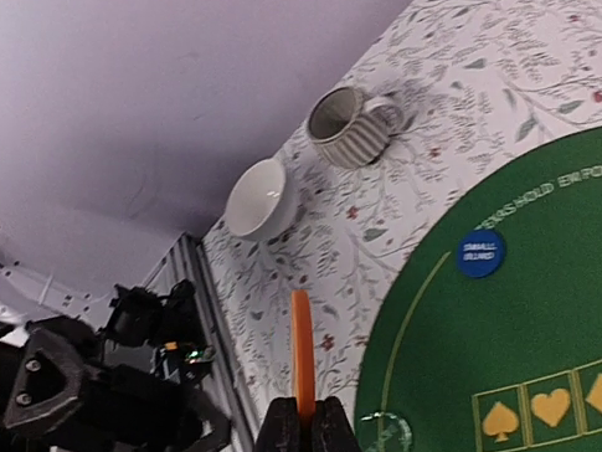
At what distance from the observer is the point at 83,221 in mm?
731

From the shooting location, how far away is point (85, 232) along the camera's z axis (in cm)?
74.7

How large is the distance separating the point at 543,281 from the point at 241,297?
16.33 inches

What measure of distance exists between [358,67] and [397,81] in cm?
10.4

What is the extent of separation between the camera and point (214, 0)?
1.907 feet

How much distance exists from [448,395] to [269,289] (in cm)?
29.6

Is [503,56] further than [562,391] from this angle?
Yes

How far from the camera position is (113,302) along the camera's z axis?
0.547 m

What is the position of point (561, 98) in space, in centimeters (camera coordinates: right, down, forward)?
(27.5, -12.9, 37.3)

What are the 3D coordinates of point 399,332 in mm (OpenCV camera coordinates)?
(98, 107, 410)

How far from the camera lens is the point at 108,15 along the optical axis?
537 millimetres

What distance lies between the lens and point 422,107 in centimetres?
51.3

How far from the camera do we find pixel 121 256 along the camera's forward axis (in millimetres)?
806

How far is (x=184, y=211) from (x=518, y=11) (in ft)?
2.170

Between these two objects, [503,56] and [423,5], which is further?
[423,5]

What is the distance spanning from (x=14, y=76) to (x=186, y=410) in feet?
1.924

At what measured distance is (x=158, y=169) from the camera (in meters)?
0.724

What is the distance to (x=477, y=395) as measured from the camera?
1.071 feet

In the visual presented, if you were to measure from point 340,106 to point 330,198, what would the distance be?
123 millimetres

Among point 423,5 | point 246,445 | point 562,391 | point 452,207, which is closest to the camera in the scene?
point 562,391

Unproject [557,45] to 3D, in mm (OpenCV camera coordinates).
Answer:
(298, -203, 395)

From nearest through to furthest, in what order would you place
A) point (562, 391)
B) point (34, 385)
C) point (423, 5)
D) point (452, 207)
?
point (34, 385) → point (562, 391) → point (452, 207) → point (423, 5)

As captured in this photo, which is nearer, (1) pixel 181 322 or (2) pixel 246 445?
(2) pixel 246 445
